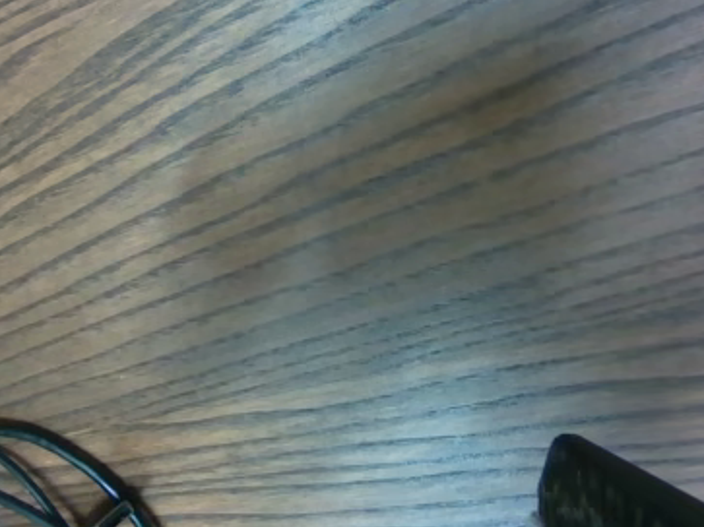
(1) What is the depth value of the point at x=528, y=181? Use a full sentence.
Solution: The camera is separated from the point at x=528, y=181 by 15.9cm.
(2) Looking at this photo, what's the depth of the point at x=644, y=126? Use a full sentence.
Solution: Looking through the camera, the point at x=644, y=126 is about 15.3cm away.
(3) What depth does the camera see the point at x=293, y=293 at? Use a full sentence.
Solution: The point at x=293, y=293 appears at a camera distance of 17.6cm.
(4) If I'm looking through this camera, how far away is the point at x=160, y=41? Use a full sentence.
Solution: The point at x=160, y=41 lies at roughly 15.7cm from the camera.
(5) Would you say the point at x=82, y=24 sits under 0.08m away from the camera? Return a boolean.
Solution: False
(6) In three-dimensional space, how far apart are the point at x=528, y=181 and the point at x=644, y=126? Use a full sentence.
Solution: In the real scene, the point at x=528, y=181 and the point at x=644, y=126 are separated by 2.7cm, point to point.
